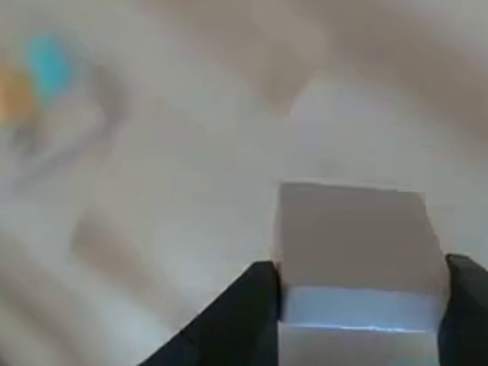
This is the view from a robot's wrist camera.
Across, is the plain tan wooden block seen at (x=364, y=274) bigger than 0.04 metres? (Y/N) N
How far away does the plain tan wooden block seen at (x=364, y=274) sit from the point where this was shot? 9.8 centimetres
